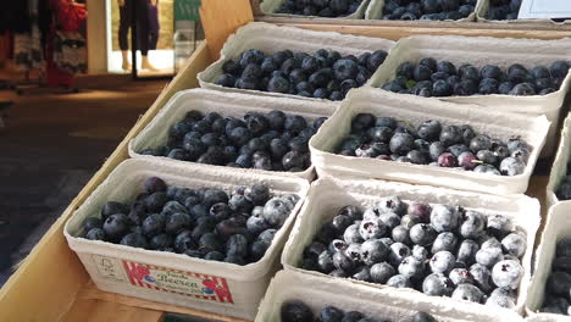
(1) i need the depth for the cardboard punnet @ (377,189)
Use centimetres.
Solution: 73.7 centimetres from the camera.
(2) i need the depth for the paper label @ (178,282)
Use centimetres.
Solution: 70.5 centimetres from the camera.
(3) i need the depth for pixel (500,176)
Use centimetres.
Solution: 70.9 centimetres from the camera.
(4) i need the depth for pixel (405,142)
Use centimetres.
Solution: 76.3 centimetres from the camera.
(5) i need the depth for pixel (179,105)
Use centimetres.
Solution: 88.3 centimetres from the camera.
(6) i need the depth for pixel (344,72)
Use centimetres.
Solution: 88.5 centimetres from the camera.
